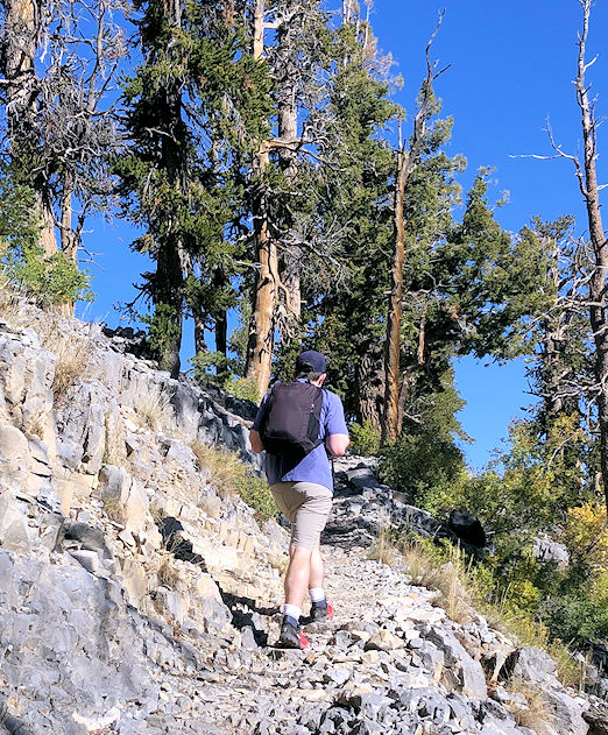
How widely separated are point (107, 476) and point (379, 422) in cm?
1839

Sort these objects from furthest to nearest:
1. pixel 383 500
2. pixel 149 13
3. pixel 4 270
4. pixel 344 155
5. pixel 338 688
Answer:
pixel 344 155
pixel 149 13
pixel 383 500
pixel 4 270
pixel 338 688

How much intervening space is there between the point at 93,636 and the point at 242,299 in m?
18.2

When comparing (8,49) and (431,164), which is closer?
(8,49)

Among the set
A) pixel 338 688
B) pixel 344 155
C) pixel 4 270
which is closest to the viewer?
pixel 338 688

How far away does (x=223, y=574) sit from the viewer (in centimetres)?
745

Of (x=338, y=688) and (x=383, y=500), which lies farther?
(x=383, y=500)

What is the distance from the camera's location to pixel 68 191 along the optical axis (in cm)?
1562

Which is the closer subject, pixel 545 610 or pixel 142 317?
pixel 545 610

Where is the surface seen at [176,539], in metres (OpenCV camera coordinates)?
(-1.08, 1.46, 7.04)

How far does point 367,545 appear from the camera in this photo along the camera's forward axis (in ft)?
36.5

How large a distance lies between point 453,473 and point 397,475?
1.22 m

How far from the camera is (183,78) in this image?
16586 millimetres

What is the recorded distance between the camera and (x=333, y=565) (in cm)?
959

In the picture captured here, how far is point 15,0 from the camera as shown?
1410cm

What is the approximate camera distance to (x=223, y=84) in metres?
16.6

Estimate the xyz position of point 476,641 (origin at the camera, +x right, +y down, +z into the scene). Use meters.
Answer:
(1.60, 2.55, 7.86)

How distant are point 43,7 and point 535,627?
11.5 m

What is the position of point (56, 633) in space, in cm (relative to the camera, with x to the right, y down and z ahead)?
(-138, 148, 459)

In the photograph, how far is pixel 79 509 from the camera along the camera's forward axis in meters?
6.20

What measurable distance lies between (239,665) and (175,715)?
3.34 feet

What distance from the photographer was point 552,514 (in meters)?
13.7

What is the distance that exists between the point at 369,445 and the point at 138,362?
410 inches
